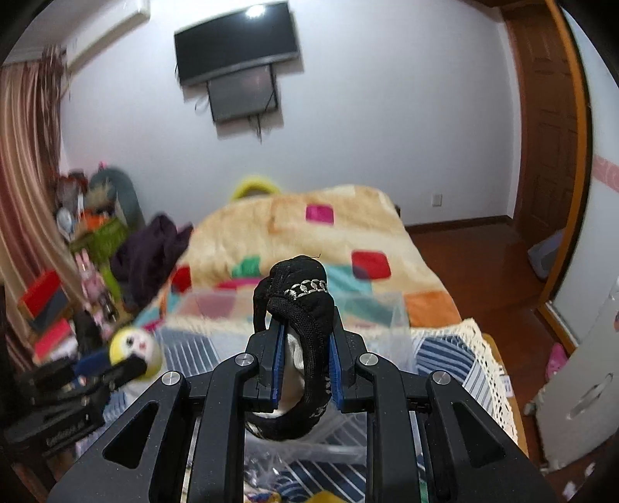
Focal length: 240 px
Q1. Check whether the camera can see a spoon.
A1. Nope

Q2. Less than 2000 millimetres from the camera: is that where the wood floor is?
A2. Yep

Q3. How far back from the lens is point (x=315, y=98)? No need to be exact. Spell it out.
A3. One thousand one hundred eighty-three millimetres

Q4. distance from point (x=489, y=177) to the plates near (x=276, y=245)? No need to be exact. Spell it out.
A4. Not found

